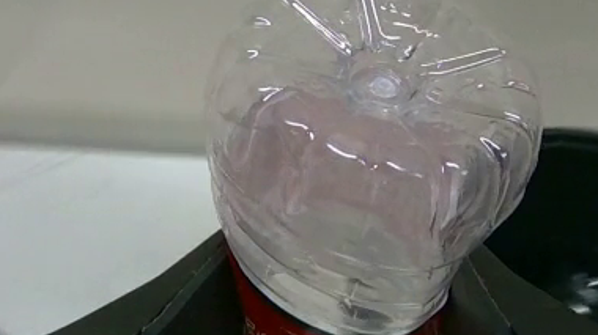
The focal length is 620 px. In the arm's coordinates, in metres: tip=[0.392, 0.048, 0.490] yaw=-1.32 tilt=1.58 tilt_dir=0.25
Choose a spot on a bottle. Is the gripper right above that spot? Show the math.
Bottle: at (373, 136)
Spot straight below the gripper: (343, 235)
Error right in the image ≈ 0.015 m
Error up in the image ≈ -0.010 m (measured in the arm's xy plane; from this camera angle, the point appears above the landing spot)
Image right, in the arm's axes = (cos(yaw), sin(yaw)) = (cos(-1.32), sin(-1.32)) = (0.248, -0.969)
Image up, in the arm's axes = (-sin(yaw), cos(yaw)) = (0.969, 0.248)
Move = error right * image right + error up * image up = 0.015 * (0.248, -0.969) + (-0.010) * (0.969, 0.248) = (-0.006, -0.017) m
New position = tip + move = (0.392, 0.048) + (-0.006, -0.017) = (0.386, 0.031) m
Length of the move = sqrt((-0.006)^2 + (-0.017)^2) = 0.018 m
Lined up (within 0.02 m)? 0.018 < 0.02, so yes
